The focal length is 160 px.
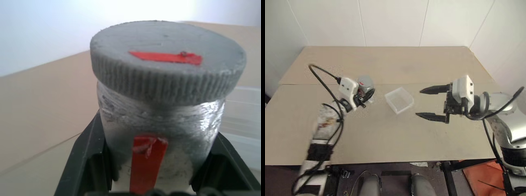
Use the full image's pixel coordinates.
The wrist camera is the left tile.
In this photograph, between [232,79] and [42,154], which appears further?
[42,154]

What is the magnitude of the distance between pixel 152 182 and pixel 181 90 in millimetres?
38

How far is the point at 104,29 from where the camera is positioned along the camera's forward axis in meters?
0.07

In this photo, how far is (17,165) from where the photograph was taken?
0.21m

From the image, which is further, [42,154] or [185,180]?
[42,154]

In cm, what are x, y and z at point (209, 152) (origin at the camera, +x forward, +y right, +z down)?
(6.2, 3.0, 2.1)

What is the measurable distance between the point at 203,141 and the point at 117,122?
1.23 inches

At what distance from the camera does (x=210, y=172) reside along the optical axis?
2.47 inches

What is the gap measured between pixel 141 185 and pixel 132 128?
0.02 m

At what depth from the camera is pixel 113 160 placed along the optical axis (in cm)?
6.4

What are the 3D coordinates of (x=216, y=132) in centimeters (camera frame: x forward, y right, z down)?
(6.1, 3.3, 1.3)

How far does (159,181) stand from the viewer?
61mm

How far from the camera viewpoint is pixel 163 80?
1.92 inches

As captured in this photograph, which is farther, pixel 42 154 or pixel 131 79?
pixel 42 154

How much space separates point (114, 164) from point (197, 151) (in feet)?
0.11

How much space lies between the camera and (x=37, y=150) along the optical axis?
22.8 centimetres

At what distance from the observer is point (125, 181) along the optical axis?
0.214 ft
